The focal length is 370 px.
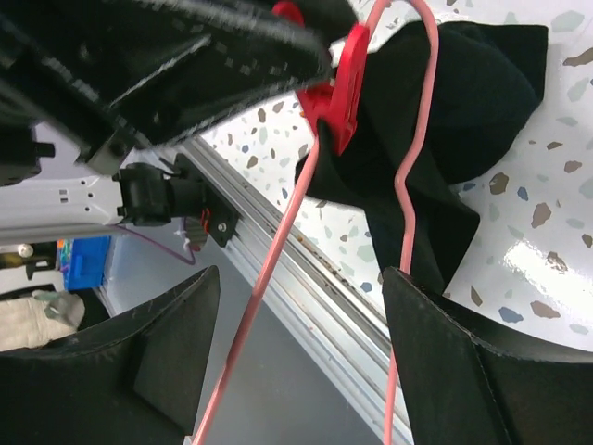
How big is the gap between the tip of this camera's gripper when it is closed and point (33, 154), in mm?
205

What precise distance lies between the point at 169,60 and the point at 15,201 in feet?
1.334

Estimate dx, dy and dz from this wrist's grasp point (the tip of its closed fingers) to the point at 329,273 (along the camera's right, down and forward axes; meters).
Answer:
(0.033, 0.038, 0.299)

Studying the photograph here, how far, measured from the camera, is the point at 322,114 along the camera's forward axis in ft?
0.403

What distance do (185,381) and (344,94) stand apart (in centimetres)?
9.8

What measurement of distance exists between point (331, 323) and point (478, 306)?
0.594 feet

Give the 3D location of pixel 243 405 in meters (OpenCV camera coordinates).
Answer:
(-0.100, 0.292, 0.596)

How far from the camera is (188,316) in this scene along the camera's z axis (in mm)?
105

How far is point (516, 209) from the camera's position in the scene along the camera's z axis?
0.986ft

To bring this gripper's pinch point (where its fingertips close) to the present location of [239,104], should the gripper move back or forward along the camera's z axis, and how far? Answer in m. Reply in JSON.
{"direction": "back", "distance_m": 0.025}

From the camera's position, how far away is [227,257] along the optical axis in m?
0.588

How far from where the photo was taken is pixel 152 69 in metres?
0.124

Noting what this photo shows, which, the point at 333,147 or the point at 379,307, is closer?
the point at 333,147

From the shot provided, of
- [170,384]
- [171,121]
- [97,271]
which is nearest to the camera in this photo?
[170,384]

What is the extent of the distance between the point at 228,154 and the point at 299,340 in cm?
29.8

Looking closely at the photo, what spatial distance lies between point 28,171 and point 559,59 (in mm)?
386

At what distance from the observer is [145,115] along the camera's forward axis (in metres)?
0.135

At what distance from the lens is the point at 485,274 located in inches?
12.69

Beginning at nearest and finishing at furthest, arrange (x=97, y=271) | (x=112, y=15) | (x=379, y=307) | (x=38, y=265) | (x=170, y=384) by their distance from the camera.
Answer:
(x=170, y=384)
(x=112, y=15)
(x=379, y=307)
(x=97, y=271)
(x=38, y=265)

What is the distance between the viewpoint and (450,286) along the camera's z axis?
1.131 feet

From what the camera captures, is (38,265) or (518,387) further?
(38,265)

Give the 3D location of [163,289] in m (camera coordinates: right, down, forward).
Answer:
(-0.294, 0.129, 0.762)

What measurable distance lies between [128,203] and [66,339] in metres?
0.463

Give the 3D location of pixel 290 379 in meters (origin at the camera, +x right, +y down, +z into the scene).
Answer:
(-0.019, 0.213, 0.510)

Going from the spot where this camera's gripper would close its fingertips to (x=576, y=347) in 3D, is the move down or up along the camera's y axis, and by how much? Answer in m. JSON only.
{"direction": "down", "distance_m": 0.075}

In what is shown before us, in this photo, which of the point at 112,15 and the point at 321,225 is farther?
the point at 321,225

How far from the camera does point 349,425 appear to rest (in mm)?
442
